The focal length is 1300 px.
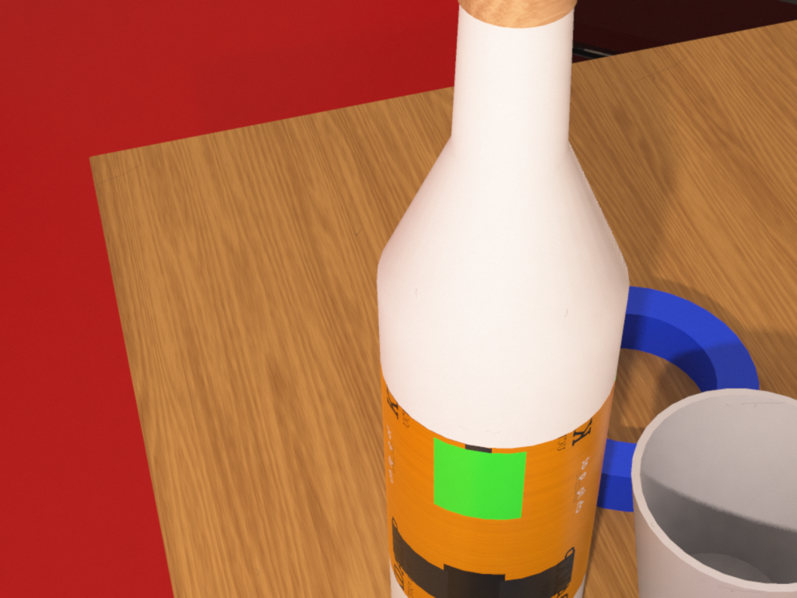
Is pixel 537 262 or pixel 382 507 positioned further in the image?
pixel 382 507

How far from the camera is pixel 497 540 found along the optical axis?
426mm

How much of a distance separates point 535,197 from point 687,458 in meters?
0.189

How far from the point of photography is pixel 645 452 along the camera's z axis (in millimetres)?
468

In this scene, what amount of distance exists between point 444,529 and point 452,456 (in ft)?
0.135

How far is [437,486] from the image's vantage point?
0.414m

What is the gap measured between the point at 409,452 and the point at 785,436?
0.522 feet

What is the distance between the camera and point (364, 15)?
6.806 feet

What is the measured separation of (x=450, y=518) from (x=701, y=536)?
151 mm

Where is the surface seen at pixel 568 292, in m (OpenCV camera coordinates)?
(0.047, -0.002, 0.361)

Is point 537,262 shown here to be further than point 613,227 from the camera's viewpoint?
No

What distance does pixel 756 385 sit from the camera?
1.869ft

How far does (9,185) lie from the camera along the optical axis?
70.86 inches

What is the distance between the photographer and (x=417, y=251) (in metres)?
0.367

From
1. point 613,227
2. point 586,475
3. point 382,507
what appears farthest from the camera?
point 613,227

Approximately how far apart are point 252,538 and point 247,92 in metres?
1.459

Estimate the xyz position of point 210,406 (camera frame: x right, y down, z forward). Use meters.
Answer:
(-0.087, 0.049, 0.599)

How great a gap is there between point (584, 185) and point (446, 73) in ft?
5.346

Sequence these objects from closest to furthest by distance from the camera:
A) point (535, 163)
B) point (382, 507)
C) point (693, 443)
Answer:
point (535, 163)
point (693, 443)
point (382, 507)

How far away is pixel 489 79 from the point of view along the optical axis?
32.4 centimetres

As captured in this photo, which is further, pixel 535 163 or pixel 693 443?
pixel 693 443

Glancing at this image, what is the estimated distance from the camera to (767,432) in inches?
19.26

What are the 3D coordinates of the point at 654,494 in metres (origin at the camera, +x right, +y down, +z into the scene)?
(0.098, 0.074, 0.493)
